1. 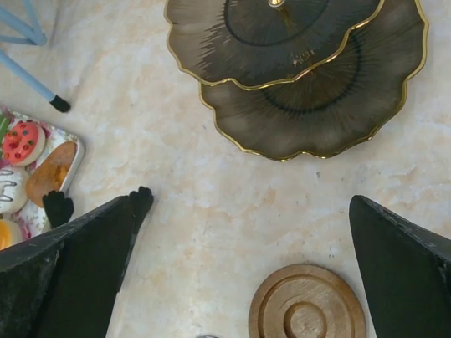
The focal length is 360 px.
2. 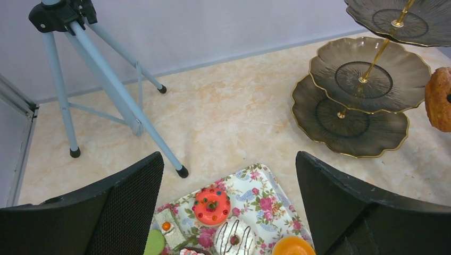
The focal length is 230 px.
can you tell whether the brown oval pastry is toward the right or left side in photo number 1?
left

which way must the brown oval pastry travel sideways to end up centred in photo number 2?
left

